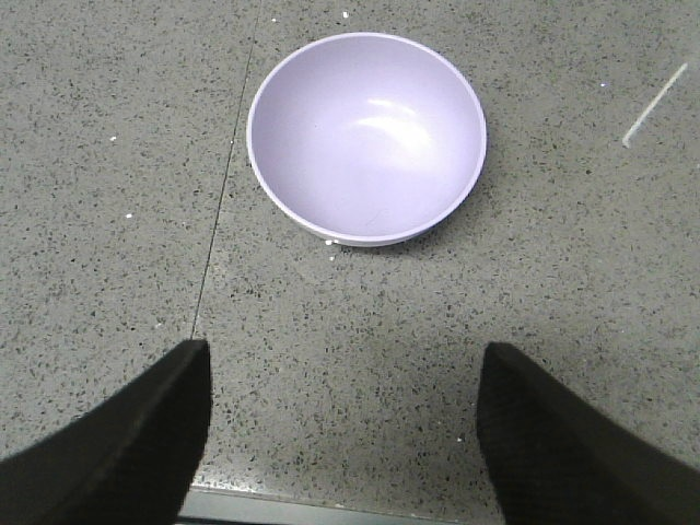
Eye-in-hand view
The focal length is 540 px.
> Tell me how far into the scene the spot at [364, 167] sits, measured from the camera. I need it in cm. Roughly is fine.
35 cm from the camera.
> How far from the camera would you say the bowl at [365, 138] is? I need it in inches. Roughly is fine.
Maybe 14 in.
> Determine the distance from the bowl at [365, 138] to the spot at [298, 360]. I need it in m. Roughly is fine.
Somewhere around 0.15 m.
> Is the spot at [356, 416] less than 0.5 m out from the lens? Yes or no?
yes
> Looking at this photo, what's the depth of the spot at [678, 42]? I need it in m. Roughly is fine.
It's about 0.40 m away.
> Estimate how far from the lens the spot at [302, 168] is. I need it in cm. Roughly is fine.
It's roughly 34 cm from the lens.
